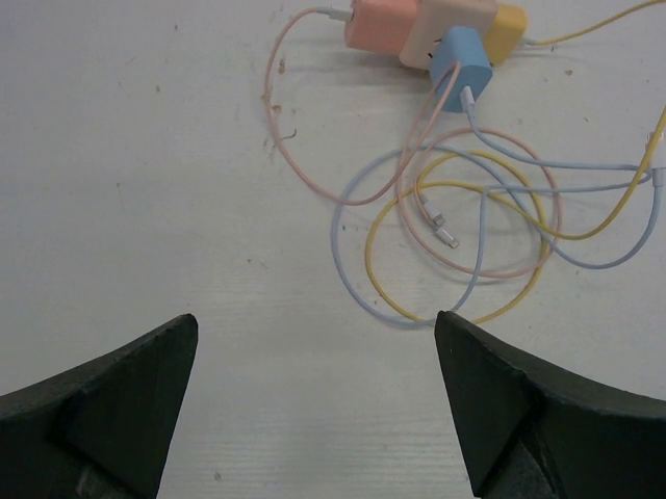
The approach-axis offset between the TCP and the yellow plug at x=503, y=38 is 264 millimeters.
